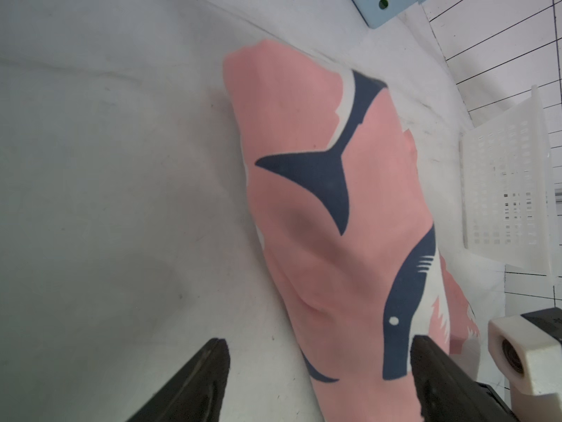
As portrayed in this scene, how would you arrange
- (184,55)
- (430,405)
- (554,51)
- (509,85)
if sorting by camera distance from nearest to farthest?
(430,405)
(184,55)
(554,51)
(509,85)

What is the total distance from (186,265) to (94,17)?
0.334 ft

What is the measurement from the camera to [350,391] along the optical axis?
0.127 meters

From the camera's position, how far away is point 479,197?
36.4cm

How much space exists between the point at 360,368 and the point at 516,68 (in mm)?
531

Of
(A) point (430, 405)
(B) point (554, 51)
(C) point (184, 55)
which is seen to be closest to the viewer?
(A) point (430, 405)

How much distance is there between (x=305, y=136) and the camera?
103 mm

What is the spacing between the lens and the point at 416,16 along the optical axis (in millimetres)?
316

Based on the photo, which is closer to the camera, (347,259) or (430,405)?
(430,405)

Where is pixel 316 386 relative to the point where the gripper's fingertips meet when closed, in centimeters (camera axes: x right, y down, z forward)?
(1.1, 4.7, 4.4)

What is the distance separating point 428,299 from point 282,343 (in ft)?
0.296

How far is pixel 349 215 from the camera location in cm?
11.0

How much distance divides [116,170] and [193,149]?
32mm

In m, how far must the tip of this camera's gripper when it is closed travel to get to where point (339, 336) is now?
0.037

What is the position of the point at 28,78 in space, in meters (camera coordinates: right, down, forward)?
(-0.086, -0.043, 0.091)

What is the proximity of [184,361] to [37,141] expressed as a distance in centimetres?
9.9

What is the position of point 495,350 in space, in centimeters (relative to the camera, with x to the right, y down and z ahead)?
(15.6, 9.5, 15.6)

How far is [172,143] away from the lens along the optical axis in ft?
0.381

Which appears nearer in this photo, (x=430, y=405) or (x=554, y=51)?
(x=430, y=405)

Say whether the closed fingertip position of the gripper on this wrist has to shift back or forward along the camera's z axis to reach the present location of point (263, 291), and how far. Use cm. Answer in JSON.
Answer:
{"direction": "forward", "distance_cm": 4.7}

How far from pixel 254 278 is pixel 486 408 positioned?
0.108 metres

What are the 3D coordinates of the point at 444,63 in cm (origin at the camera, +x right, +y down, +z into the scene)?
(28.9, -24.4, 38.6)

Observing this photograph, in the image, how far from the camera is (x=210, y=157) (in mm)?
126

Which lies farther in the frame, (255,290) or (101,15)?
(255,290)

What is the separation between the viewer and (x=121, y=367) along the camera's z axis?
0.101 metres

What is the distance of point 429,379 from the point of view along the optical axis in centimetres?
7.3

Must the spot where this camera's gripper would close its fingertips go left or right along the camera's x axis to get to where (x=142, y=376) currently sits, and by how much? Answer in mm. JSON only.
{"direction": "left", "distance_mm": 67}
